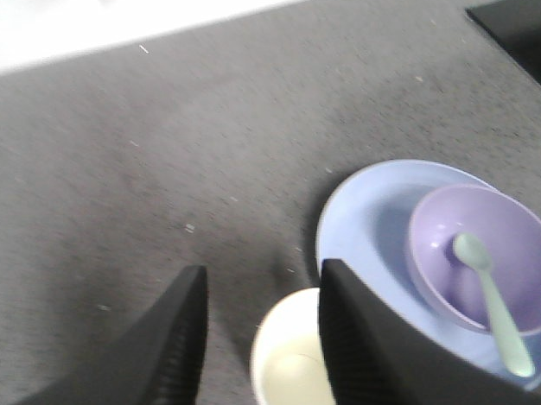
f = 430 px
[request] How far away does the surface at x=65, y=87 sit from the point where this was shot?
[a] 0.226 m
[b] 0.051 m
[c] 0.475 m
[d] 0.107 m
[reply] [c]
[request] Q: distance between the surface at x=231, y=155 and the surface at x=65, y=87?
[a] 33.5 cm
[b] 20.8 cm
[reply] [b]
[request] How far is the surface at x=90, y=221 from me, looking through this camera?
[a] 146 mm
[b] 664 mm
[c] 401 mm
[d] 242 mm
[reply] [c]
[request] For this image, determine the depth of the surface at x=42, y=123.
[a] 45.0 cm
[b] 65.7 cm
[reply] [a]
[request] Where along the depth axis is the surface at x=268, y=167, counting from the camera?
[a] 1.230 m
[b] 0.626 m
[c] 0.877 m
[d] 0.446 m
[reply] [d]
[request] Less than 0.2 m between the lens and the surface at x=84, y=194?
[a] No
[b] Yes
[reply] [a]
